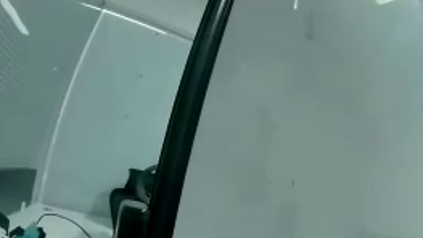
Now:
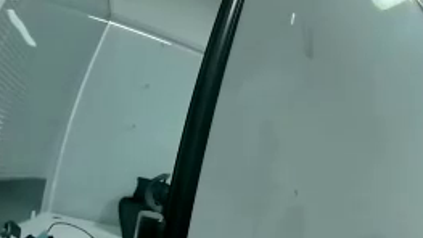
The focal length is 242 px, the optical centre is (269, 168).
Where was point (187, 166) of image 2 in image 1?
[174, 155]
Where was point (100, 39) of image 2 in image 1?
[93, 27]
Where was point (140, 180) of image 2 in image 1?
[132, 172]
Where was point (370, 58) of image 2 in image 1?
[370, 49]
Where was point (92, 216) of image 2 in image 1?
[83, 207]
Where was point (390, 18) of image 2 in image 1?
[390, 10]
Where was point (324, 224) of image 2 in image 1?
[318, 218]
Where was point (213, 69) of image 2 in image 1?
[204, 52]
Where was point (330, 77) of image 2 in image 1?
[328, 66]
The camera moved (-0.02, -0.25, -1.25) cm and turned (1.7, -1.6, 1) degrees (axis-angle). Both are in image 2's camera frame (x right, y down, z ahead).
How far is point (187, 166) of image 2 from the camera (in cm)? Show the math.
Same point in image 1: (174, 155)
Lens distortion: small
Without the rotation = (174, 155) rotated by (-1.7, 1.6, -1) degrees = (182, 164)
Parallax in x = 182 − 187 = -5 px, too small to triangulate
Estimated depth ≈ 19.0 cm
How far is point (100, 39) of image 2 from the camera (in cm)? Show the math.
Same point in image 1: (93, 27)
Lens distortion: too large to triangulate
Estimated depth ≈ 161.9 cm
